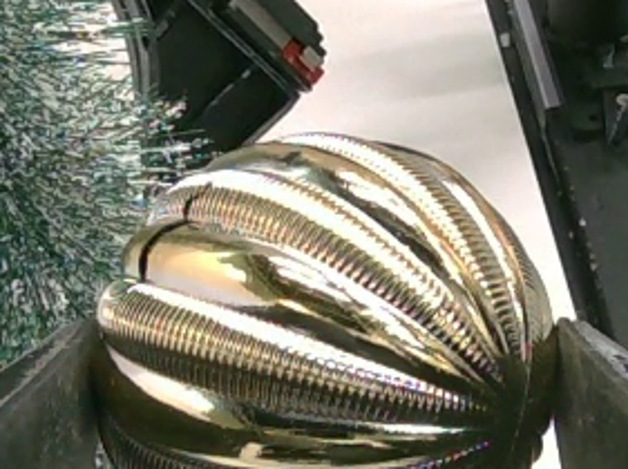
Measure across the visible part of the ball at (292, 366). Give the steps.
Physical size ≈ 6.8 cm
Opposite edges: (107, 370), (553, 362)
Size in the image = √((553 − 107)² + (370 − 362)²) = 446 px
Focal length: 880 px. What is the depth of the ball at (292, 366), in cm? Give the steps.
Depth = focal length × physical size ÷ size in the image = 880 × 6.8 ÷ 446 = 13.4 cm
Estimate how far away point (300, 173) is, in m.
0.13
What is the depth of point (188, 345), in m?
0.12
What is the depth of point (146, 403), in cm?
12.7
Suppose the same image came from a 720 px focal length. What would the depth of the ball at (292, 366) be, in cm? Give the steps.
Depth = focal length × physical size ÷ size in the image = 720 × 6.8 ÷ 446 = 11.0 cm
